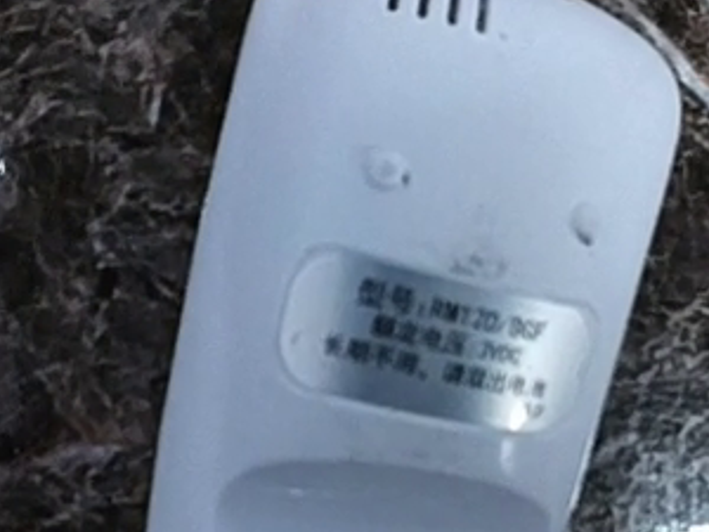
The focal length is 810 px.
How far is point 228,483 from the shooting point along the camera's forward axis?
7.1 centimetres

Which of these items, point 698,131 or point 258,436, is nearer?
point 258,436

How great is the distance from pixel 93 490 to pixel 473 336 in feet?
0.16

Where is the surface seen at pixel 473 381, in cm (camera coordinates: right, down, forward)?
(1.1, 1.0, 7.2)

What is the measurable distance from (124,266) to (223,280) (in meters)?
0.02

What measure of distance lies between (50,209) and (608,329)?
5.9 cm

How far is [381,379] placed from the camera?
71mm

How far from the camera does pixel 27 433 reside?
0.279ft

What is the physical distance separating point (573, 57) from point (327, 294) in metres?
0.03

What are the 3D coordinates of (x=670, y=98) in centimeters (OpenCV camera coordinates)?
(3.2, -1.8, 7.8)

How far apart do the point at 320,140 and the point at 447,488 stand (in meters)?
0.03

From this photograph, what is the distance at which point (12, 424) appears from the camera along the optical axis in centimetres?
8.5

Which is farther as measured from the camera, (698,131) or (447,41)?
(698,131)

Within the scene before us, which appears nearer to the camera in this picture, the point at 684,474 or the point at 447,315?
the point at 447,315

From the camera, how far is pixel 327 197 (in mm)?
69

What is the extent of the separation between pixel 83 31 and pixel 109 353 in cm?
3.4

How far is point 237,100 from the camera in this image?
0.07 m

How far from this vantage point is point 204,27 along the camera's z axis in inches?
3.24

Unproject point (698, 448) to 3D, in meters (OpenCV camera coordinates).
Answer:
(0.045, 0.024, 0.099)

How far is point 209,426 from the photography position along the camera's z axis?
72mm

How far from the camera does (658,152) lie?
77mm
